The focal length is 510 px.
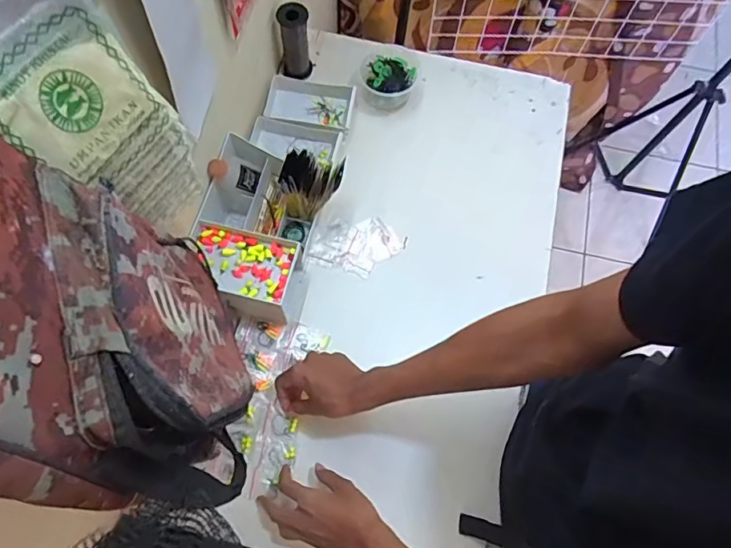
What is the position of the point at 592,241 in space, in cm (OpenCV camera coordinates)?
(68.2, -9.7, 155.7)

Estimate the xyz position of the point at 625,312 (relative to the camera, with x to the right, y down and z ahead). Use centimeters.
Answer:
(18.1, 2.7, 36.1)

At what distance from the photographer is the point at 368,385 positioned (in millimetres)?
562

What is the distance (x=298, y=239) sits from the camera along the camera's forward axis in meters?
0.775

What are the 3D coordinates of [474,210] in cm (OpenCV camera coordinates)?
(21.3, -12.5, 101.3)

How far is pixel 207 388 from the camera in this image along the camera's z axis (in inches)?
12.08

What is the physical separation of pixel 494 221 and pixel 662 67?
0.622m

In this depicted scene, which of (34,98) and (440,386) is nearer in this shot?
(34,98)

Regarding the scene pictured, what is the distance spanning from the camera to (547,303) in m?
0.436

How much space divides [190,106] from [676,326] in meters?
0.508

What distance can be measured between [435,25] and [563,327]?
942 millimetres

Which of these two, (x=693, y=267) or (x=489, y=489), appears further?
(x=489, y=489)

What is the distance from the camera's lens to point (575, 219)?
157.2 centimetres

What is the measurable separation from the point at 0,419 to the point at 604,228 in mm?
1661

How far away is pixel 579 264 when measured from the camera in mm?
1527

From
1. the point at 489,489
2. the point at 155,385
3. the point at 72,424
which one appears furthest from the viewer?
the point at 489,489

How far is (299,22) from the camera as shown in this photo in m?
0.767

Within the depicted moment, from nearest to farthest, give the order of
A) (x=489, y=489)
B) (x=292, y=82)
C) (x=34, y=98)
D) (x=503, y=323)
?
(x=34, y=98) < (x=503, y=323) < (x=489, y=489) < (x=292, y=82)

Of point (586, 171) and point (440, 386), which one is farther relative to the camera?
point (586, 171)

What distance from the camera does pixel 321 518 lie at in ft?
1.786

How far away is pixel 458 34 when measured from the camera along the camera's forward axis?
1168mm

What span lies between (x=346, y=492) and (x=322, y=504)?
39 millimetres

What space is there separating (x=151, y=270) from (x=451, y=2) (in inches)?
40.58
